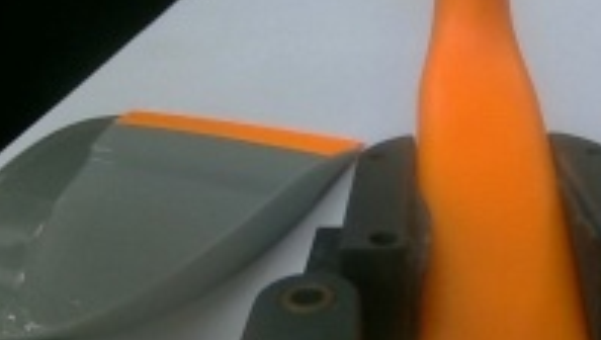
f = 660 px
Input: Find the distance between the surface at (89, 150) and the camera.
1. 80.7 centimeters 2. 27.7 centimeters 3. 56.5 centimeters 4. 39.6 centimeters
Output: 4
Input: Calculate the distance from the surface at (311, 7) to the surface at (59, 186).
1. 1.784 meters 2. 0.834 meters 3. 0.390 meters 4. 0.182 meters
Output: 4
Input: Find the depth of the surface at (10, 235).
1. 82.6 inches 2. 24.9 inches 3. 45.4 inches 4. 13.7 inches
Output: 4
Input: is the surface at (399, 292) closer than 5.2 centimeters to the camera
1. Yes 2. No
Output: 2
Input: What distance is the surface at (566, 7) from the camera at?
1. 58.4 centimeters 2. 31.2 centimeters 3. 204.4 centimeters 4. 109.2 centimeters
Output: 2
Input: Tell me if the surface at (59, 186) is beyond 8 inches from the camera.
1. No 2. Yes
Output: 2
